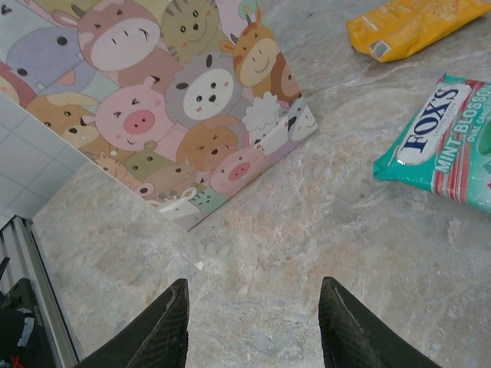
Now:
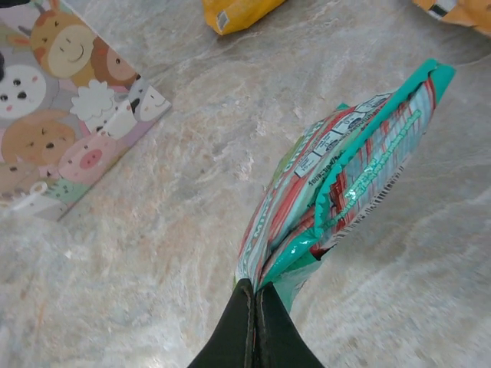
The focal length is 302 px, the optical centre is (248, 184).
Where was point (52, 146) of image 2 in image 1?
[216, 152]
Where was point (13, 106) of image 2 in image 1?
[202, 108]
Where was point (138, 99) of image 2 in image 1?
[295, 117]
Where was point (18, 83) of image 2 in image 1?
[214, 86]
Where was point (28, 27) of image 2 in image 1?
[237, 35]
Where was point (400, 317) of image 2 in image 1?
out of view
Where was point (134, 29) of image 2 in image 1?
hidden
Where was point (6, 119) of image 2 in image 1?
[193, 120]
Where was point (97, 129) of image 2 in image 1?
[256, 141]
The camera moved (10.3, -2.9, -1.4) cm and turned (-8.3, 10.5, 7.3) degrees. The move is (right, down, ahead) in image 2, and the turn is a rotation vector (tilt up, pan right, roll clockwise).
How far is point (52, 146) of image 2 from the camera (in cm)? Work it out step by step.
In image 1: (216, 152)
Lens distortion: small
With the camera's turn undone = (216, 152) rotated by (8.3, -10.5, -7.3) degrees = (150, 113)
Parallax in x = 150 - 52 = 98 px
Pixels from centre = 150 - 248 = -98 px
Depth = (focal length · move right - pixels from centre · move ahead) / parallax = (302 · 10.3 - (-98) · (-1.4)) / 98 = (3110.6 - 137.2) / 98 = 2973.4 / 98 = 30.3 cm
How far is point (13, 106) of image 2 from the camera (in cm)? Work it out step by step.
In image 1: (202, 108)
Lens distortion: small
With the camera's turn undone = (202, 108) rotated by (8.3, -10.5, -7.3) degrees = (126, 65)
Parallax in x = 126 - 13 = 113 px
Pixels from centre = 126 - 248 = -122 px
Depth = (focal length · move right - pixels from centre · move ahead) / parallax = (302 · 10.3 - (-122) · (-1.4)) / 113 = (3110.6 - 170.8) / 113 = 2939.8 / 113 = 26.0 cm
